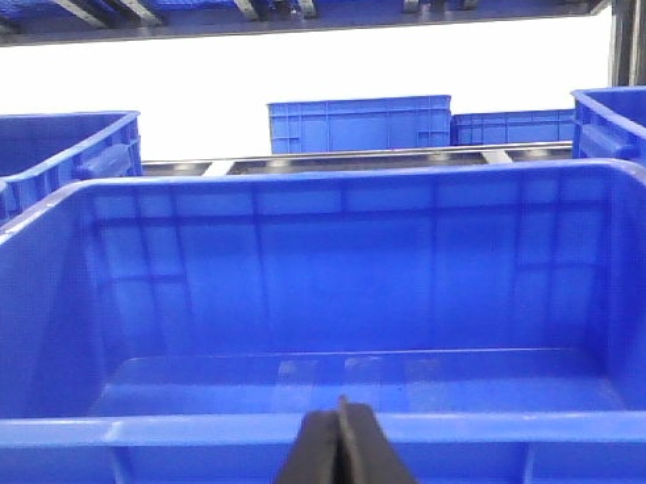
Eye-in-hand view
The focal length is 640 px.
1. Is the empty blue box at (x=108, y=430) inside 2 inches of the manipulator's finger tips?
nope
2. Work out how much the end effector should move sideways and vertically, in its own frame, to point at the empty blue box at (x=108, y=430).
left by 2.9 inches / down by 2.0 inches
